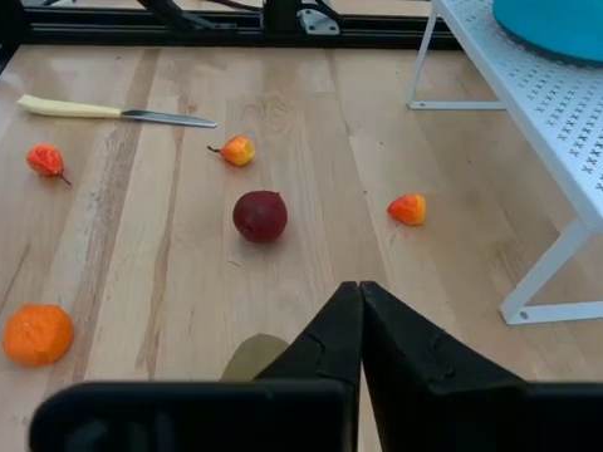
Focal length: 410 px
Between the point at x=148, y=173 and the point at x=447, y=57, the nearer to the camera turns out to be the point at x=148, y=173.
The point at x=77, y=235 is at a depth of 36 centimeters.
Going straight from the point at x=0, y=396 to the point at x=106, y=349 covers 7 centimeters.
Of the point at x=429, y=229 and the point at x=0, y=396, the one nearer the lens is the point at x=0, y=396.
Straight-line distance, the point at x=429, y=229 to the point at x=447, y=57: 37 centimeters.
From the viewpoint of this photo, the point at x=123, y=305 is 32 centimeters away.
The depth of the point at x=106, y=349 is 30 centimeters.
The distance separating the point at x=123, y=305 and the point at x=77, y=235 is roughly 9 centimeters.
